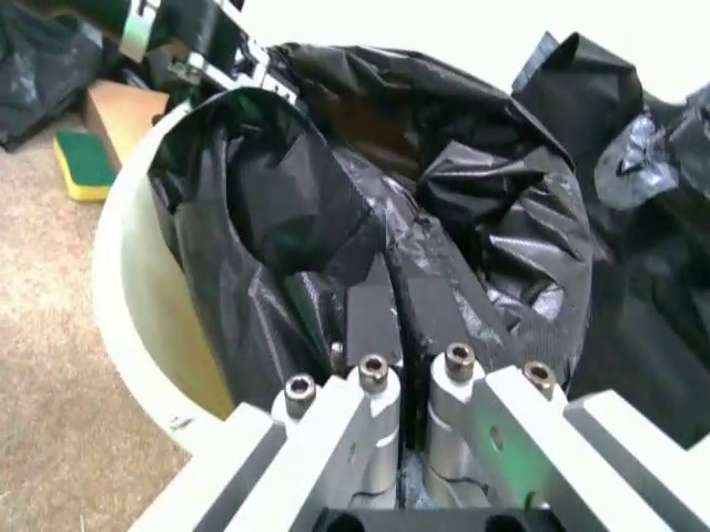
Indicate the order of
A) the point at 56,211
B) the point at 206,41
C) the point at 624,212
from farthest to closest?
the point at 56,211, the point at 624,212, the point at 206,41

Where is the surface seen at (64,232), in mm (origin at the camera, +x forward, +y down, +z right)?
(544, -42, -436)

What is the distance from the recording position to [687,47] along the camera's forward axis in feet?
1.181

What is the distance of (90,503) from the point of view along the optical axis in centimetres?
39.4

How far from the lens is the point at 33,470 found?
381mm

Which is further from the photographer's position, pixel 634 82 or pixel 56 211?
pixel 56 211

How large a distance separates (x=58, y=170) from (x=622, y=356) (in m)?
0.812

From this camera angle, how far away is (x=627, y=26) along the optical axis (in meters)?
0.387

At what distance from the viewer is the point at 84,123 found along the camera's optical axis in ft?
2.181

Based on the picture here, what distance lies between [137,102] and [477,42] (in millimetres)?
658

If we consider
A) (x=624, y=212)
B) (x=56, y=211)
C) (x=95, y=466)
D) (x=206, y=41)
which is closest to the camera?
(x=206, y=41)

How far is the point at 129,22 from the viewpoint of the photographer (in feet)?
0.677

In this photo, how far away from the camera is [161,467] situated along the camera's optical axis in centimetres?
45.3

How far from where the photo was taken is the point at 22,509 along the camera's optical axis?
1.183 feet

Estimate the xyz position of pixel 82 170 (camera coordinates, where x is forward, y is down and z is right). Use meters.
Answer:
(0.594, -0.123, -0.446)

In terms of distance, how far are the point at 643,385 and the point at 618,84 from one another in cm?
21.9

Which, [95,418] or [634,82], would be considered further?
[95,418]

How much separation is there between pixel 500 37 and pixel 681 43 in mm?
184

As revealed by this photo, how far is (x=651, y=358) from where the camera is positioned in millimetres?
328

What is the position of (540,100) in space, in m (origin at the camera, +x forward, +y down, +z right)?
(0.381, -0.135, 0.204)

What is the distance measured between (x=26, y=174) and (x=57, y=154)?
0.181 ft

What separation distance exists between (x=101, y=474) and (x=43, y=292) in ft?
0.697
